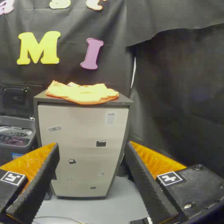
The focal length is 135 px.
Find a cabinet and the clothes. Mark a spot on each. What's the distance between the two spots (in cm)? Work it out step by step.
Cabinet: at (83, 148), depth ≈ 54.6 cm
Clothes: at (82, 93), depth ≈ 54.2 cm
Offset in the image plane ≈ 28.5 cm
Depth offset = 54.6 - 54.2 = 0.4 cm
Total distance = sqrt(offset in the image plane^2 + depth offset^2) = sqrt(28.5^2 + 0.4^2) = 28.5 cm
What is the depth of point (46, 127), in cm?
49.8
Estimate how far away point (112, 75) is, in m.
1.11
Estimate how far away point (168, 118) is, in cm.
69.3
